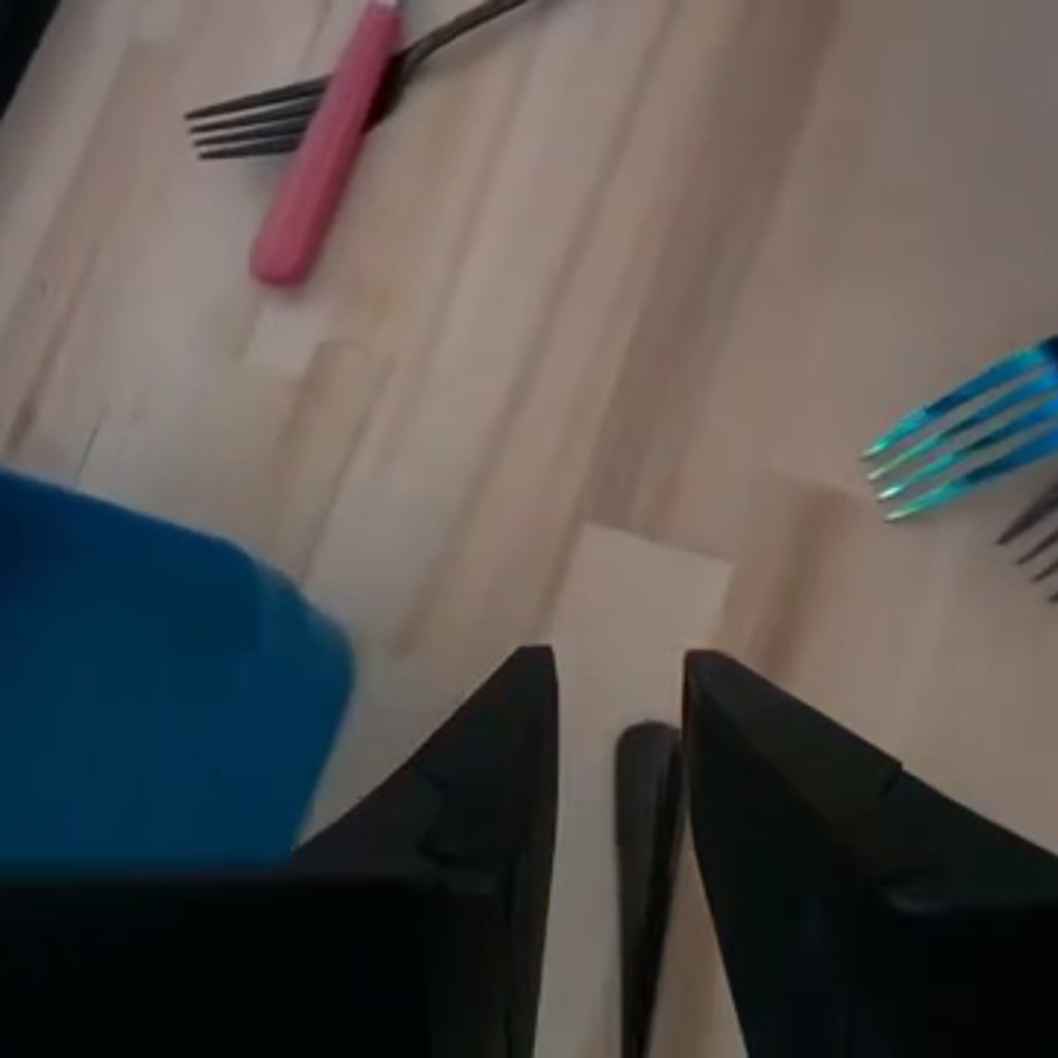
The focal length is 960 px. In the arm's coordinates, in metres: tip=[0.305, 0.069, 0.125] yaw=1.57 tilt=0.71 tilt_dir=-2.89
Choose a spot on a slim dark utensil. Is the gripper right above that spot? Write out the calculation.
Slim dark utensil: pixel (645, 839)
Going straight down, the gripper lands at: (713, 789)
Offset right in the image ≈ -0.017 m
Offset up in the image ≈ -0.012 m
Image right, in the arm's axes = (cos(yaw), sin(yaw)) = (cos(1.57), sin(1.57)) = (0.001, 1.000)
Image up, in the arm's axes = (-sin(yaw), cos(yaw)) = (-1.000, 0.001)
Move = offset right · image right + offset up · image up = -0.017 · (0.001, 1.000) + (-0.012) · (-1.000, 0.001) = (0.012, -0.017) m
Target = tip + move = (0.305, 0.069) + (0.012, -0.017) = (0.317, 0.052) m
Distance to move = √(0.012² + (-0.017)²) = 0.021 m
Lined up (within 0.02 m)? 0.021 ≥ 0.02, so no
